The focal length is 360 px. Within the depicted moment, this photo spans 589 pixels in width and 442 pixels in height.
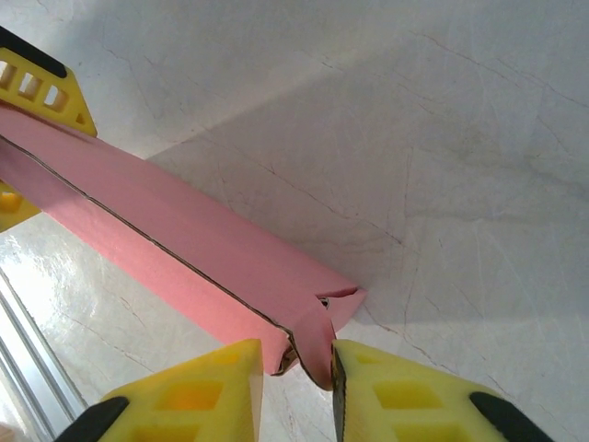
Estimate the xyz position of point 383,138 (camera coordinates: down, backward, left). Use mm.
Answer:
(-53, -228, -59)

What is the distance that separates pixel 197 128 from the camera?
0.275m

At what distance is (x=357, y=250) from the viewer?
0.757 feet

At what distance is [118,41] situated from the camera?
305 mm

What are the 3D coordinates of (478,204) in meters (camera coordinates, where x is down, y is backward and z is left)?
(-0.010, -0.208, -0.109)

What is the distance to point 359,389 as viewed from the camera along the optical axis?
0.217 ft

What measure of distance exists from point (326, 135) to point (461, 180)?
88 mm

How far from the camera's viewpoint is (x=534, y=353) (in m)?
0.196

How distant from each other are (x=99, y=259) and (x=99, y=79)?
0.509 feet

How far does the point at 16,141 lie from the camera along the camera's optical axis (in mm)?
134

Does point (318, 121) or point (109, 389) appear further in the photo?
point (109, 389)

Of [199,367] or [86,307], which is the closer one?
[199,367]

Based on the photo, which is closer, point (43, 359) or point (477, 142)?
point (477, 142)

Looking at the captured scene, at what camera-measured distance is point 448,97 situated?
21.5 centimetres

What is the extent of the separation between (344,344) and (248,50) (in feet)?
0.785

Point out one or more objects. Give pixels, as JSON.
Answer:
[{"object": "box", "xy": [184, 249]}]

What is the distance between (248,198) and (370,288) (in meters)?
0.104

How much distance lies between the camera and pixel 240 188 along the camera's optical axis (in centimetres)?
26.0
